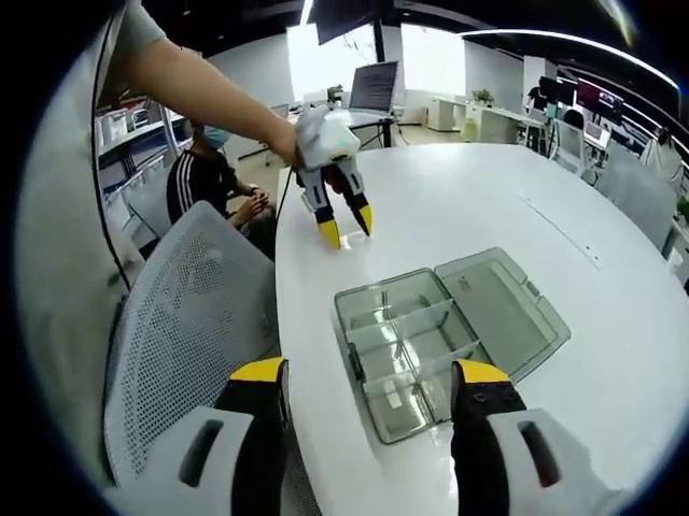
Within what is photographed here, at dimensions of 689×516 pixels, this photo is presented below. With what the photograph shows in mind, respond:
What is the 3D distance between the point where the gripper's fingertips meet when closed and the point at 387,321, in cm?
8.2

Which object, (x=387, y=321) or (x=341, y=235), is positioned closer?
(x=387, y=321)

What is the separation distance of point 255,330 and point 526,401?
34.6 centimetres

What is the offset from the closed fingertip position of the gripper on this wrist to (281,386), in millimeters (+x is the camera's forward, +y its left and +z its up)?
(-47, 46, 3)

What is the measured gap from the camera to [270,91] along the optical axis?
114.11 inches

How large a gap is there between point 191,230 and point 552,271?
0.549 m

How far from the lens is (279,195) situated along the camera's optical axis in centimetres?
55.1

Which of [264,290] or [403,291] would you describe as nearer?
[403,291]

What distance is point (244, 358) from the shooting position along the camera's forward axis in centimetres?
23.3

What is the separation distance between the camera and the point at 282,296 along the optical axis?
30.7 centimetres

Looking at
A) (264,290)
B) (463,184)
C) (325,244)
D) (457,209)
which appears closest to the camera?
(264,290)

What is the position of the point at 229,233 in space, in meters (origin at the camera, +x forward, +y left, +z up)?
(0.292, 0.195, 0.041)

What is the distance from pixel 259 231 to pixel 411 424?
80.6 centimetres

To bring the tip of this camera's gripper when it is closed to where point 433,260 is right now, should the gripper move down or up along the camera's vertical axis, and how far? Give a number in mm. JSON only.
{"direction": "up", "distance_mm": 57}

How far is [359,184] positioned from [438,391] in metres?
0.300

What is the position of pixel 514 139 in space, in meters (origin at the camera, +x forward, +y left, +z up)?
(3.026, -2.769, 2.247)

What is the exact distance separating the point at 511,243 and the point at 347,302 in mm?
311

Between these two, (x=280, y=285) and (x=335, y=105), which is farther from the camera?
(x=335, y=105)

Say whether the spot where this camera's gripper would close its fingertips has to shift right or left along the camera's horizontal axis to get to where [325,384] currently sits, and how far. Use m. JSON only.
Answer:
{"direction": "left", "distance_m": 0.051}

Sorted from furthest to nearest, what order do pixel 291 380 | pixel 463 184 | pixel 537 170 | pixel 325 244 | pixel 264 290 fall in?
pixel 537 170
pixel 463 184
pixel 325 244
pixel 264 290
pixel 291 380

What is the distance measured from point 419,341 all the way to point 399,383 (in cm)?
6.2

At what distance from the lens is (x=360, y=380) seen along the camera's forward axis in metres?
0.183

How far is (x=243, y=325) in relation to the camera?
26.0cm

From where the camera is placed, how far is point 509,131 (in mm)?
2931

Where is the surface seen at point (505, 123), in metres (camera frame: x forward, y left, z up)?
(2.827, -2.486, 2.420)

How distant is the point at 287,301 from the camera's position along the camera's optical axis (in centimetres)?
29.9

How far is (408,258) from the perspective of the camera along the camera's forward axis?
1.117ft
